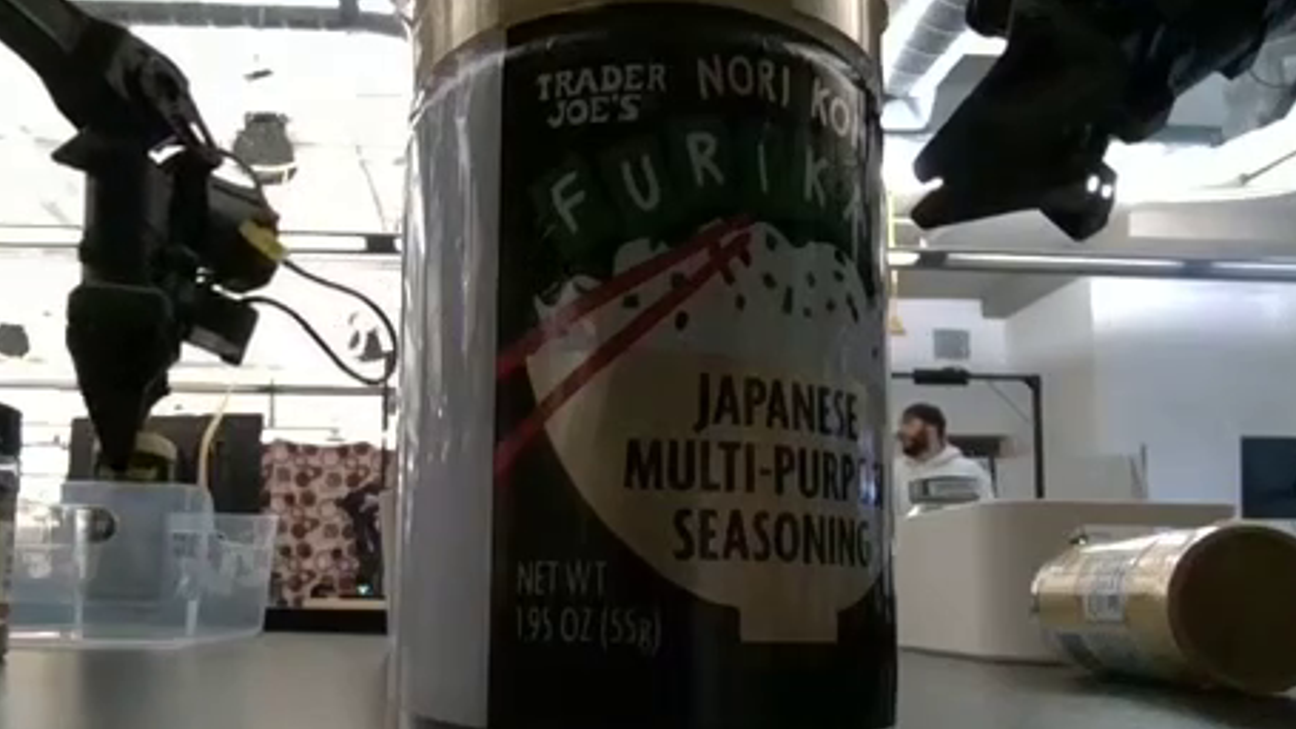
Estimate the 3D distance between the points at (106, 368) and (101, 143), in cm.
14.9
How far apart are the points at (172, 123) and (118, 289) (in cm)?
15.3
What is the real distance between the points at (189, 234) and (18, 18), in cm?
15.4
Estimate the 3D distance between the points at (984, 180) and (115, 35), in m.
0.520
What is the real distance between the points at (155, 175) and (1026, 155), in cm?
50.7
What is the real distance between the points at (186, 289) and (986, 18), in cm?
47.8
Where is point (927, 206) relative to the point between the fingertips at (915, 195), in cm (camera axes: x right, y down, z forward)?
1.2, 0.0, 1.5
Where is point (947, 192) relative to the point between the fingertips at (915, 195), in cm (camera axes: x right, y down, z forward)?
2.0, -0.6, 1.4
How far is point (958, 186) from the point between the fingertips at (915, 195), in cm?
3.0
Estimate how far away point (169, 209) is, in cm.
61.9
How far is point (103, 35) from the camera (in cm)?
58.9
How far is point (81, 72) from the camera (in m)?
0.579
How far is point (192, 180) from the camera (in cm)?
65.2
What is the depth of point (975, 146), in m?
0.379
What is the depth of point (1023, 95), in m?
0.373
